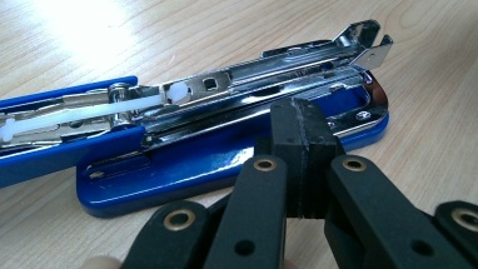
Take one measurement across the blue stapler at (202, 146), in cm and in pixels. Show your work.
True span ≈ 4.4 cm
Opposite edges: (188, 77), (212, 189)
Span in pixels = sqrt((212 - 188)^2 + (189 - 77)^2) = 115 px
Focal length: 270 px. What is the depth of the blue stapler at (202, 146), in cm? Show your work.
Distance from the camera = focal length * true span / span in pixels = 270 * 4.4 / 115 = 10.3 cm
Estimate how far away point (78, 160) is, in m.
0.09
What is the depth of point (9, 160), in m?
0.08
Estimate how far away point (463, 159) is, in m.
0.12
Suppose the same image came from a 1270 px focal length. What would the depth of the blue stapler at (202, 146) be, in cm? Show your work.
Distance from the camera = focal length * true span / span in pixels = 1270 * 4.4 / 115 = 48.6 cm
